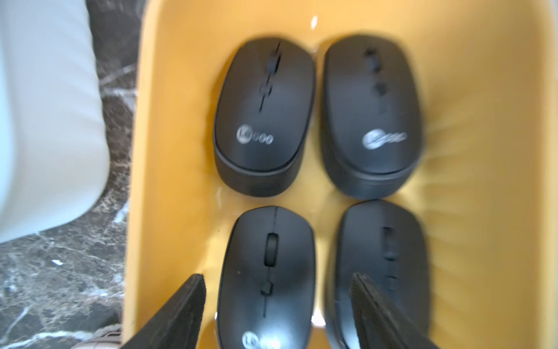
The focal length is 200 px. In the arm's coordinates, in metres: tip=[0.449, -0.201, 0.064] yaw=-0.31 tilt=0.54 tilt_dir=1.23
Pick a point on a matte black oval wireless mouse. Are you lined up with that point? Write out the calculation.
Matte black oval wireless mouse: pixel (370, 122)
Going straight down, the gripper lands at: (276, 272)
Gap right in the image ≈ 0.053 m
Gap up in the image ≈ 0.078 m
Image right, in the arm's axes = (cos(yaw), sin(yaw)) = (cos(-0.31), sin(-0.31)) = (0.952, -0.305)
Image up, in the arm's axes = (-sin(yaw), cos(yaw)) = (0.305, 0.952)
Move = gap right × image right + gap up × image up = 0.053 × (0.952, -0.305) + 0.078 × (0.305, 0.952) = (0.074, 0.058) m
Goal = tip + move = (0.449, -0.201) + (0.074, 0.058) = (0.523, -0.143) m
Distance to move = √(0.074² + 0.058²) = 0.094 m
Lined up (within 0.02 m)? 0.094 ≥ 0.02, so no
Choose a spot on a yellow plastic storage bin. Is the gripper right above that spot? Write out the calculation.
Yellow plastic storage bin: pixel (479, 192)
Going straight down, the gripper lands at: (276, 272)
Gap right in the image ≈ 0.097 m
Gap up in the image ≈ 0.042 m
Image right, in the arm's axes = (cos(yaw), sin(yaw)) = (cos(-0.31), sin(-0.31)) = (0.952, -0.305)
Image up, in the arm's axes = (-sin(yaw), cos(yaw)) = (0.305, 0.952)
Move = gap right × image right + gap up × image up = 0.097 × (0.952, -0.305) + 0.042 × (0.305, 0.952) = (0.105, 0.010) m
Goal = tip + move = (0.449, -0.201) + (0.105, 0.010) = (0.554, -0.191) m
Distance to move = √(0.105² + 0.010²) = 0.105 m
Lined up (within 0.02 m)? 0.105 ≥ 0.02, so no
